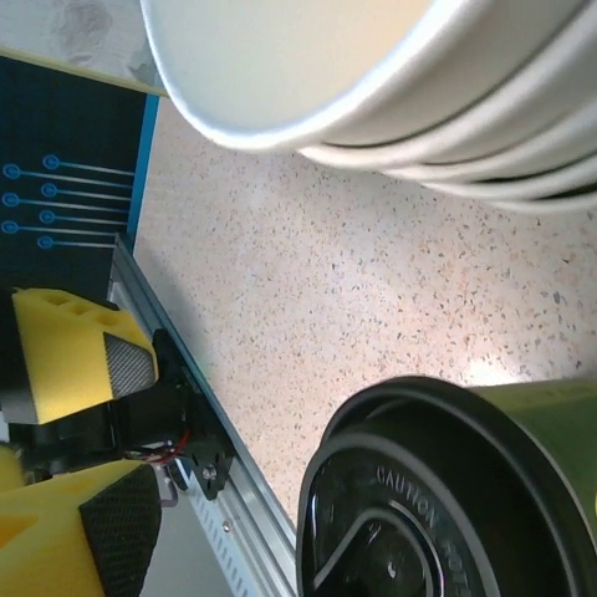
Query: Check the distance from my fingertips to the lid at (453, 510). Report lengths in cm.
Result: ~2.1 cm
